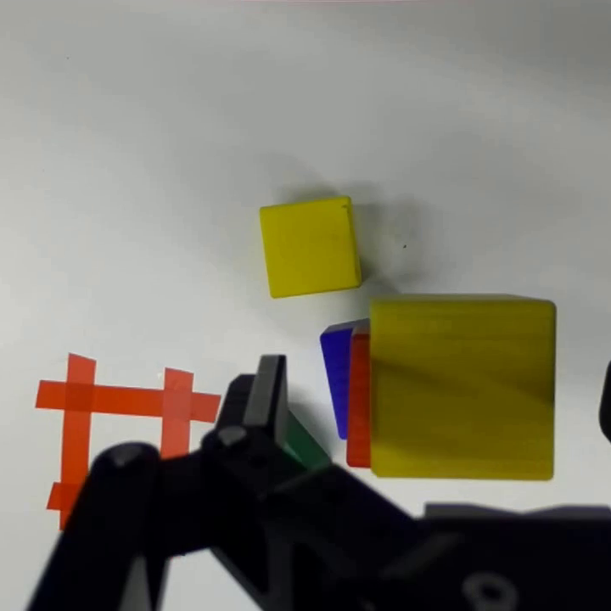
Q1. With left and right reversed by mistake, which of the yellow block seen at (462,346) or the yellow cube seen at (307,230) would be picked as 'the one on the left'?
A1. The yellow block.

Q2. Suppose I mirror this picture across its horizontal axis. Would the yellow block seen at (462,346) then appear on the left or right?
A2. Right.

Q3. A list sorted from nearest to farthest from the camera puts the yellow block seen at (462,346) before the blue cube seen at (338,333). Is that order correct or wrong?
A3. Correct.

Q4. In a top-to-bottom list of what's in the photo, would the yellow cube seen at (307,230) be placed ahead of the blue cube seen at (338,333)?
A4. Yes.

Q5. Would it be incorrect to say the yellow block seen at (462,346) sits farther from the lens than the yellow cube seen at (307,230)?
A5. Yes.

